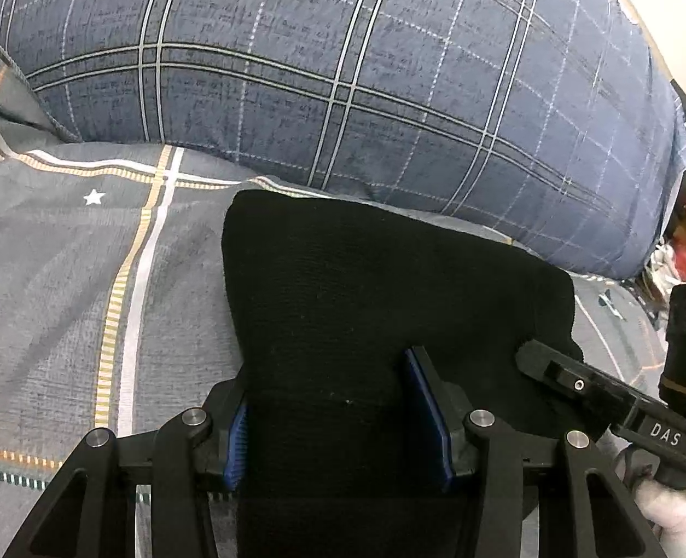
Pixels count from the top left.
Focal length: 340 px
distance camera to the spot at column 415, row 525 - 8.8 centimetres
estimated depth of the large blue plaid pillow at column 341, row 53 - 22.0 centimetres
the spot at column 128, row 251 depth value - 15.7 centimetres
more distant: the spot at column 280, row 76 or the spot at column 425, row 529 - the spot at column 280, row 76
